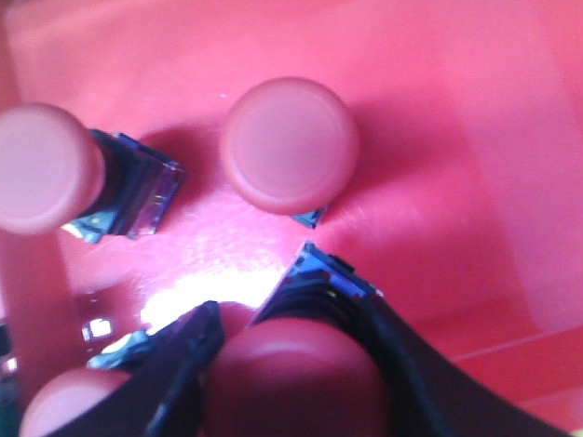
Operator: Please estimate how far the spot at pixel (258, 278) lies from the spot at pixel (159, 112). (Unit: metres)
Robot: About 0.088 m.
Operator: How far are the spot at pixel (457, 208) and the spot at pixel (550, 337) from each other (metres)?
Robot: About 0.061 m.
Operator: What's the camera's distance to the spot at pixel (321, 72) (metres)?
Robot: About 0.201 m.
Operator: What depth does the camera see the spot at pixel (182, 105) at (metres)?
Robot: About 0.208 m.
Operator: In this picture, how far from the camera is the spot at pixel (159, 112) (metres)?
Robot: About 0.209 m.
